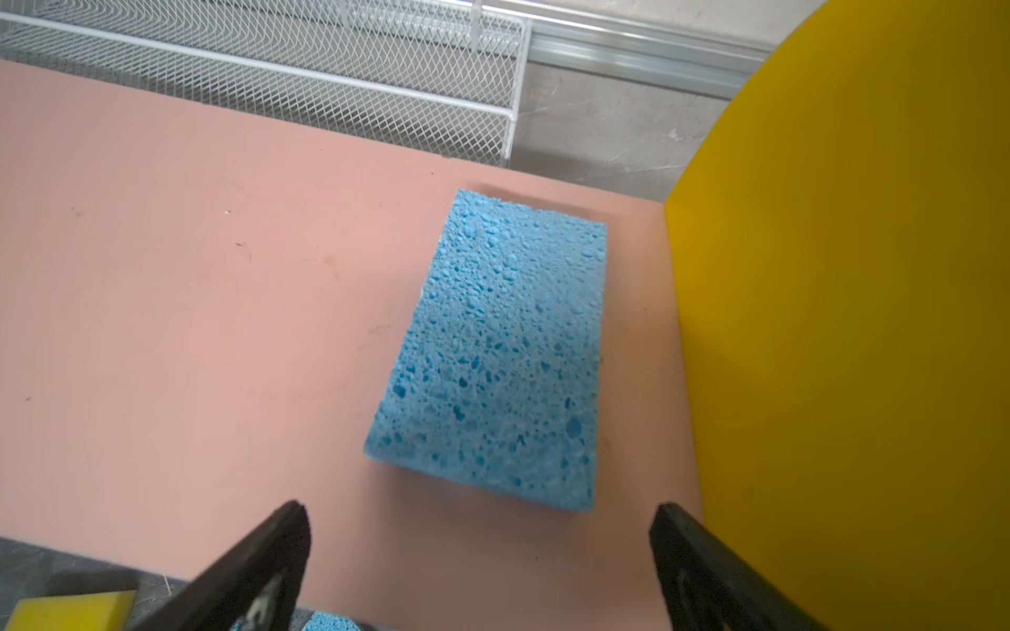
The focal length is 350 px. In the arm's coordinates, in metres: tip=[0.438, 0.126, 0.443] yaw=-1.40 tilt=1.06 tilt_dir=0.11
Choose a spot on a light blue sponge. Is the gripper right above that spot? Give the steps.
Light blue sponge: at (485, 417)
Spot straight below the gripper: (469, 526)
Error right in the picture ≈ 0.004 m
Error up in the picture ≈ 0.030 m
Picture right, in the arm's axes = (cos(yaw), sin(yaw)) = (cos(-1.40), sin(-1.40)) = (0.170, -0.985)
Picture up, in the arm's axes = (-sin(yaw), cos(yaw)) = (0.985, 0.170)
Move = error right × picture right + error up × picture up = 0.004 × (0.170, -0.985) + 0.030 × (0.985, 0.170) = (0.030, 0.001) m
Target = tip + move = (0.438, 0.126) + (0.030, 0.001) = (0.468, 0.127) m
Length of the move = √(0.030² + 0.001²) = 0.030 m
Lined up (within 0.02 m)? 0.030 ≥ 0.02, so no
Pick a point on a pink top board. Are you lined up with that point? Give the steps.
Pink top board: at (219, 244)
Spot straight below the gripper: (469, 526)
Error right in the picture ≈ -0.116 m
Error up in the picture ≈ 0.105 m
Picture right, in the arm's axes = (cos(yaw), sin(yaw)) = (cos(-1.40), sin(-1.40)) = (0.170, -0.985)
Picture up, in the arm's axes = (-sin(yaw), cos(yaw)) = (0.985, 0.170)
Move = error right × picture right + error up × picture up = -0.116 × (0.170, -0.985) + 0.105 × (0.985, 0.170) = (0.084, 0.132) m
Target = tip + move = (0.438, 0.126) + (0.084, 0.132) = (0.522, 0.258) m
Length of the move = √(0.084² + 0.132²) = 0.156 m
Lined up (within 0.02 m)? 0.156 ≥ 0.02, so no
